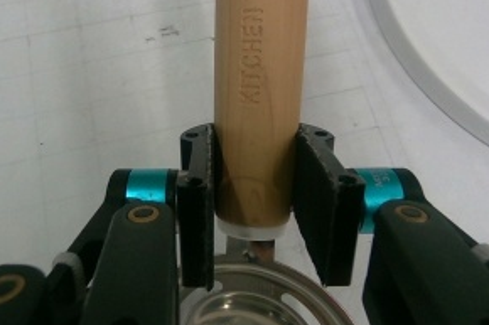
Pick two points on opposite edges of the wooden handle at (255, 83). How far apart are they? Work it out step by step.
Actual size: about 2.1 cm
Opposite edges: (214, 82), (300, 85)
Apparent size = sqrt((300 - 214)^2 + (85 - 82)^2) = 86 px
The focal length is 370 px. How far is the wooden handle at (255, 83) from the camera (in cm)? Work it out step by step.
Distance = focal length * actual size / apparent size = 370 * 2.1 / 86 = 9.0 cm
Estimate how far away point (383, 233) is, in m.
0.066
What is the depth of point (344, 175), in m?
0.074
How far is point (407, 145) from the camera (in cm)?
15.6
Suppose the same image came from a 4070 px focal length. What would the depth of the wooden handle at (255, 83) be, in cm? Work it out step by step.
Distance = focal length * actual size / apparent size = 4070 * 2.1 / 86 = 99.4 cm
